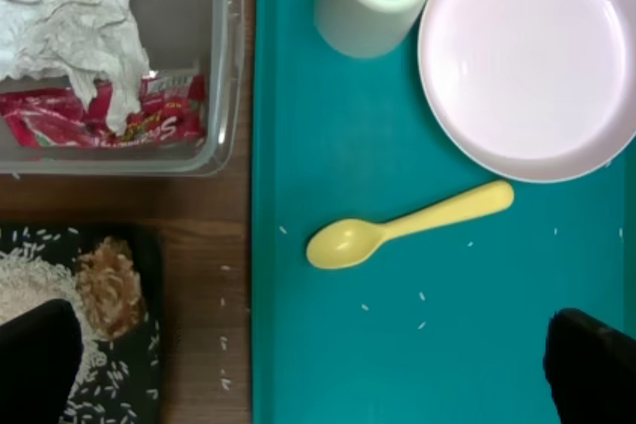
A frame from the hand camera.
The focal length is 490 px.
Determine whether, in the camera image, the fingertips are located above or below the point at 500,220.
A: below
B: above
A

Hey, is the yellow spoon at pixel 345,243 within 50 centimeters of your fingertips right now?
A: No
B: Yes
B

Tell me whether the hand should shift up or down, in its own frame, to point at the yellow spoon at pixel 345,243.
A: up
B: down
B

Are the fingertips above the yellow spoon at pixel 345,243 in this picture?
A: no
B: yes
A

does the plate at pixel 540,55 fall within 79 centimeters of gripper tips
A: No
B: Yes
B

